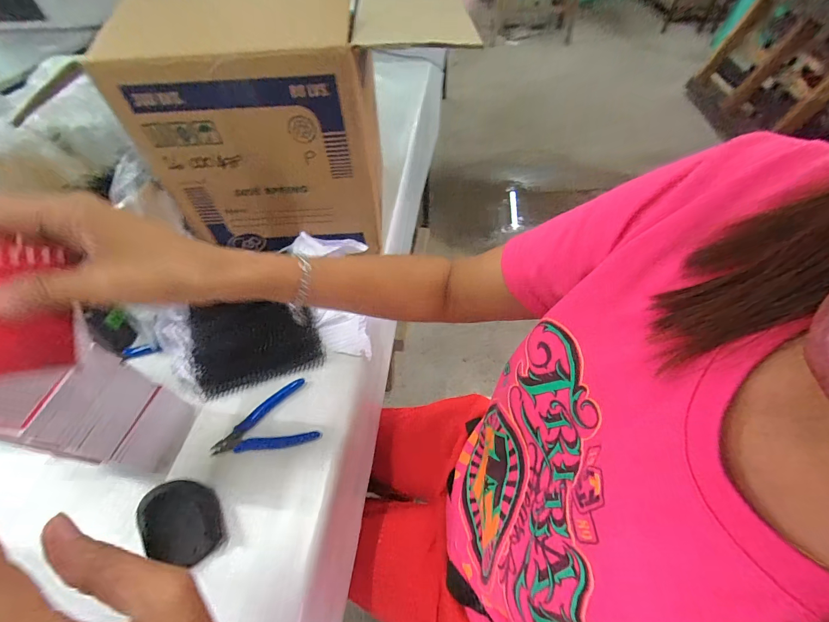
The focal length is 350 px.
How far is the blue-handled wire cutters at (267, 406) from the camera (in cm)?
42.2
